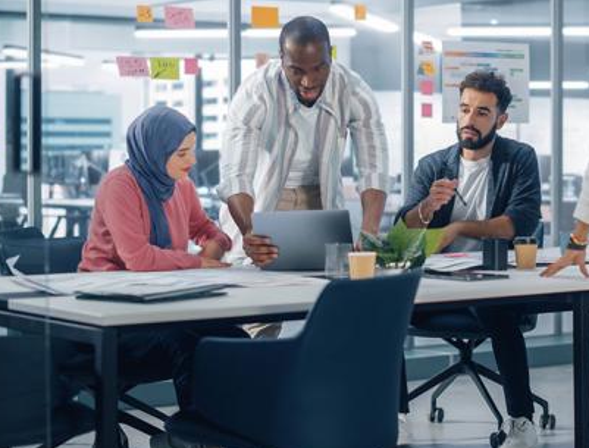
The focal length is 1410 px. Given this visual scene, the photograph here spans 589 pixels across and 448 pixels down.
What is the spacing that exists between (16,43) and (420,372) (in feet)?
12.9

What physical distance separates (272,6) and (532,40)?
1713mm

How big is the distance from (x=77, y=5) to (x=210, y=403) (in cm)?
317

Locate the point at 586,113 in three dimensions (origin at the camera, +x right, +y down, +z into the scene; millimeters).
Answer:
(1631, -614, 7833)

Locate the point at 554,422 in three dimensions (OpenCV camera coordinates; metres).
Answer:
(1.07, 0.81, 5.79)

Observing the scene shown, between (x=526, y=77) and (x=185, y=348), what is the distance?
386 centimetres

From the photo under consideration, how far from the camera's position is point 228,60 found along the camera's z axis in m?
6.51

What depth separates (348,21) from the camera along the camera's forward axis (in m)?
6.96

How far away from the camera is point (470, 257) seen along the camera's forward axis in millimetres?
4900

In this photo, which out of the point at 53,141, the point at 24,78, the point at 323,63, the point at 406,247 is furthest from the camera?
the point at 53,141

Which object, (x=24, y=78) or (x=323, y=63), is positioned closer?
(x=24, y=78)

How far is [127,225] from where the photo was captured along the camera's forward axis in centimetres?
440

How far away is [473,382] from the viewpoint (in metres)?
6.24

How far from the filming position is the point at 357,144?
212 inches

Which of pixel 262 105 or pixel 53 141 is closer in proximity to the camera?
pixel 262 105

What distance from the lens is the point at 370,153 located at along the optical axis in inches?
211

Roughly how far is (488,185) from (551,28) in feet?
8.49

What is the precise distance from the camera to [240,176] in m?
5.06

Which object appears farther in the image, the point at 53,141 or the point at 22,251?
the point at 53,141

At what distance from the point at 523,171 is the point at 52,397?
2.37m

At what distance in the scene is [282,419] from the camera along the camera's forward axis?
11.1ft

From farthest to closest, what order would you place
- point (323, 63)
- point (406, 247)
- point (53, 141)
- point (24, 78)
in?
point (53, 141), point (323, 63), point (406, 247), point (24, 78)

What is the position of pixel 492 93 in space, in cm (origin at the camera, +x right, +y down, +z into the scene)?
(75, -49, 529)
